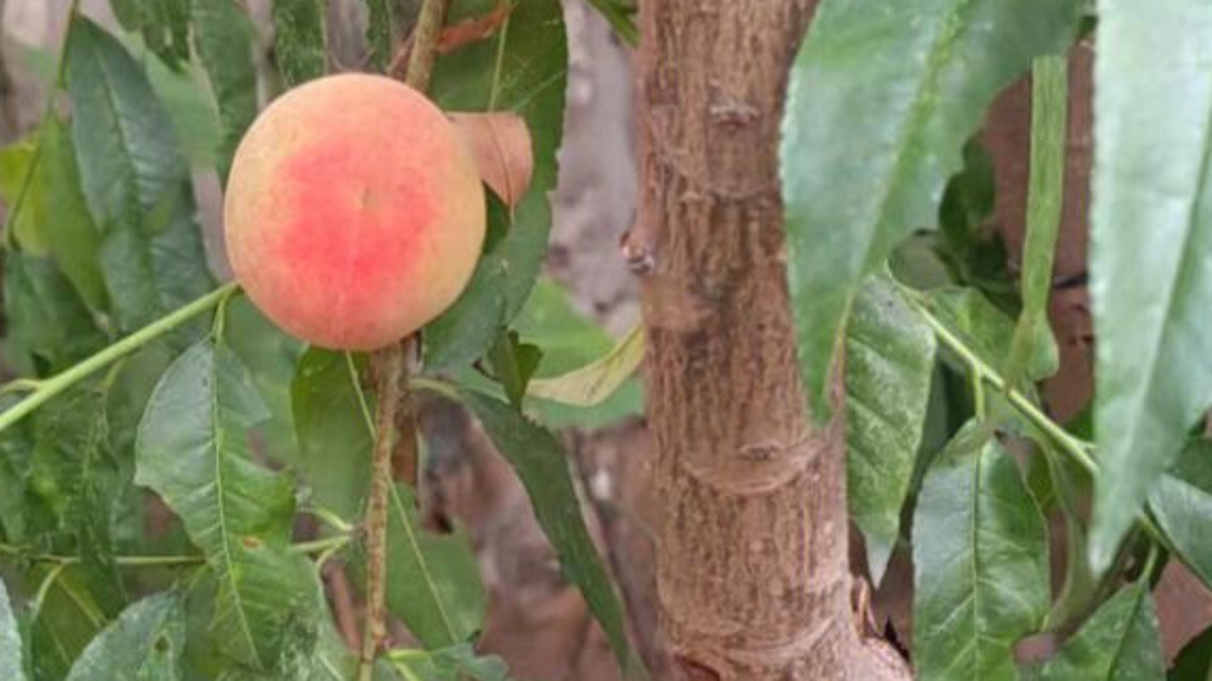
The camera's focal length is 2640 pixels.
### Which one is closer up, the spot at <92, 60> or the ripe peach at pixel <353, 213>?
ripe peach at pixel <353, 213>

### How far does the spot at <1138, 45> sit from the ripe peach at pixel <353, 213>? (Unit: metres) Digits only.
0.208

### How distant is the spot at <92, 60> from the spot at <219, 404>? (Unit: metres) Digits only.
0.176

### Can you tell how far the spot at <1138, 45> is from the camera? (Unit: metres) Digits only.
0.382

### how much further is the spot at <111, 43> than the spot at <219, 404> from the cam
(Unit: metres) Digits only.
0.135

